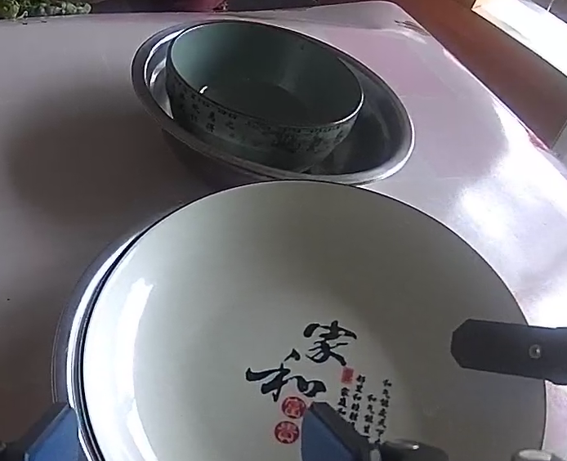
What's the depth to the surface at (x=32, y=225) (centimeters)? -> 28.7
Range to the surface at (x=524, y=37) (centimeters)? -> 99.9
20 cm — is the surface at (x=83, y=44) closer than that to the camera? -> No.
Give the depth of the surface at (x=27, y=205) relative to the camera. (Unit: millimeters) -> 296
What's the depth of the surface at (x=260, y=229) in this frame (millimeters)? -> 265
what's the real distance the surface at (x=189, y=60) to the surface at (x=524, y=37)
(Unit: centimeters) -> 84.9
